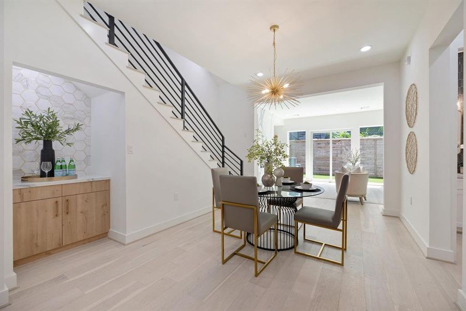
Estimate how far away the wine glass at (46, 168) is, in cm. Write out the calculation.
Endpoints: (46, 161), (46, 177)
Real span ≈ 19.4 cm
Span in the image = 177 - 161 = 16 px
Focal length ≈ 200 px
Distance = focal length · real span / span in the image = 200 · 19.4 / 16 = 242.5 cm
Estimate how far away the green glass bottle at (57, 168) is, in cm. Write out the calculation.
Endpoints: (58, 157), (58, 176)
Real span ≈ 24.9 cm
Span in the image = 176 - 157 = 19 px
Distance = focal length · real span / span in the image = 200 · 24.9 / 19 = 262.1 cm
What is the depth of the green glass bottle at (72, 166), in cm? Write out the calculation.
Endpoints: (71, 157), (71, 175)
Real span ≈ 24.9 cm
Span in the image = 175 - 157 = 18 px
Distance = focal length · real span / span in the image = 200 · 24.9 / 18 = 276.7 cm
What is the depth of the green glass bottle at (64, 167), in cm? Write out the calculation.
Endpoints: (63, 157), (64, 176)
Real span ≈ 24.4 cm
Span in the image = √((64 - 63)² + (176 - 157)²) = 19 px
Distance = focal length · real span / span in the image = 200 · 24.4 / 19 = 256.8 cm
